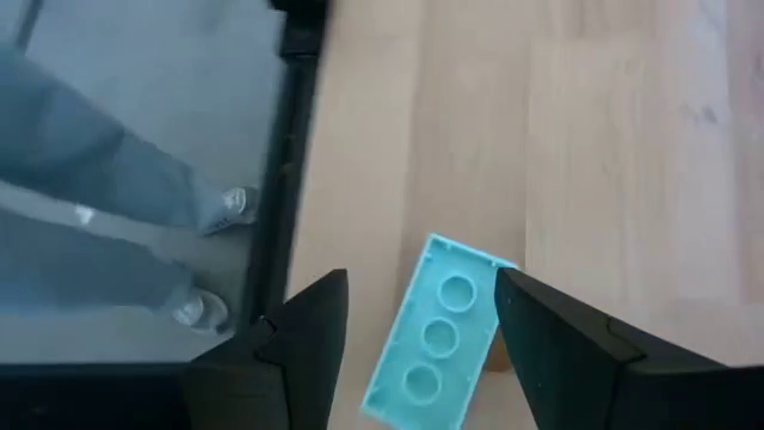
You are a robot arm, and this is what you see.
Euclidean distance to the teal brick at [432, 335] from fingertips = 2.9 cm
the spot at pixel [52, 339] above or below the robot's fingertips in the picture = below
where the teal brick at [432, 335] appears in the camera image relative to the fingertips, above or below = below
